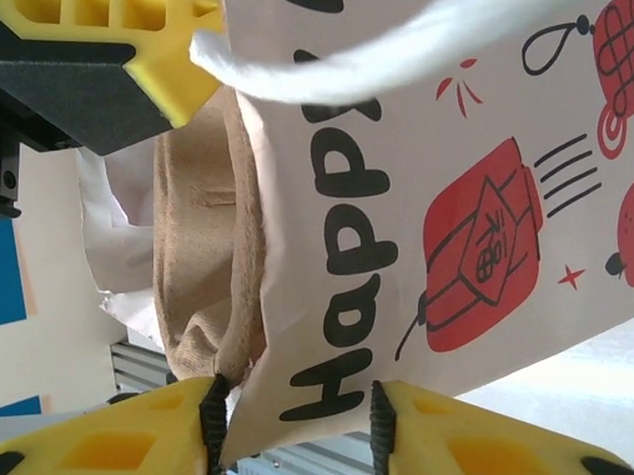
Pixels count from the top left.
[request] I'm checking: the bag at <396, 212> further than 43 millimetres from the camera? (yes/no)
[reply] Yes
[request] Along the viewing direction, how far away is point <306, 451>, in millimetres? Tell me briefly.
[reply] From the viewpoint of this photo, point <306, 451> is 506 millimetres away.
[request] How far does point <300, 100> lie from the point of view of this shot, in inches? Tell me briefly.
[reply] The z-distance from the camera to point <300, 100> is 3.1 inches.
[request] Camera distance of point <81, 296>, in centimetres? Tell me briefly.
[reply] Measured from the camera, point <81, 296> is 81.4 centimetres away.
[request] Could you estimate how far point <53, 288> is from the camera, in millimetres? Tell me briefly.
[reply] Relative to the camera, point <53, 288> sits at a depth of 781 millimetres.
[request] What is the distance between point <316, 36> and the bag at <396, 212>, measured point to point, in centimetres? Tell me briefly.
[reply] The real-world distance between point <316, 36> and the bag at <396, 212> is approximately 3.6 centimetres.
